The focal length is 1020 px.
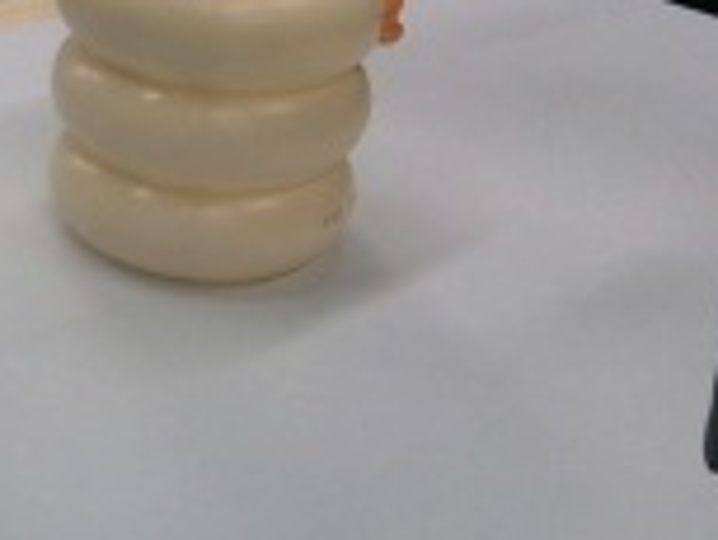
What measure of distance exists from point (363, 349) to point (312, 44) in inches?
3.52

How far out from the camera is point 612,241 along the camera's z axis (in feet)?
1.28

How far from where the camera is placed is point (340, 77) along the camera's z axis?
0.31m

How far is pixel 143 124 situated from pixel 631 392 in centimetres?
15.8

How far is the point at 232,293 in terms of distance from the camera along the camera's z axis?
12.57 inches

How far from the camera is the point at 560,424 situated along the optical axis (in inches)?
11.60

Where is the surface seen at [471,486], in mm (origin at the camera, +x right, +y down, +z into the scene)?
(26, 53, 266)

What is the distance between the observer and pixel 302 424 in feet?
0.89

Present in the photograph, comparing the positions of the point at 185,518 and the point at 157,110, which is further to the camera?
the point at 157,110

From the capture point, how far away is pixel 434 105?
1.581 ft

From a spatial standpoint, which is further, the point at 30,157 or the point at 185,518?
the point at 30,157

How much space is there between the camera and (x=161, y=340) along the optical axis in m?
0.29

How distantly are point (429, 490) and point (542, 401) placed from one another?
5.5cm

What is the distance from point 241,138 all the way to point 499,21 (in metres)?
0.35

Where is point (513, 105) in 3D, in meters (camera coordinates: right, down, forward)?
(0.068, -0.077, 0.496)

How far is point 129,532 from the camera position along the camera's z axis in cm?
22.8

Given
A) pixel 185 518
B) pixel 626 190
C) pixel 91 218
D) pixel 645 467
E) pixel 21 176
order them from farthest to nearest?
1. pixel 626 190
2. pixel 21 176
3. pixel 91 218
4. pixel 645 467
5. pixel 185 518

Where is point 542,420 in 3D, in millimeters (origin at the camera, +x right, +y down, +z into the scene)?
(47, 40, 294)

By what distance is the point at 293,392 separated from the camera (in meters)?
0.28

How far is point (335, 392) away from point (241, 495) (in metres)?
0.05

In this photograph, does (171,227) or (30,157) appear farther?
(30,157)

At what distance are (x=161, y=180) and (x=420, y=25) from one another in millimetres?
314

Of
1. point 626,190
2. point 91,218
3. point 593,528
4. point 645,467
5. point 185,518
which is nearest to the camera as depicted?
point 185,518
